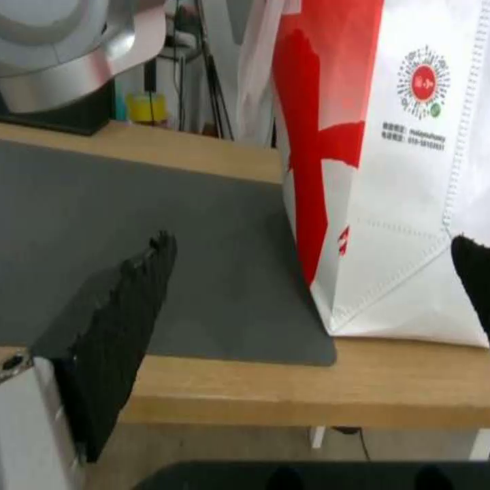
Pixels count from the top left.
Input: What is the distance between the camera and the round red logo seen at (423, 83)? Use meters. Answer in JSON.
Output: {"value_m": 0.263}
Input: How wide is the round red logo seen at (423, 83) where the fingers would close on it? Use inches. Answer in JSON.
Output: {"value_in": 0.8}
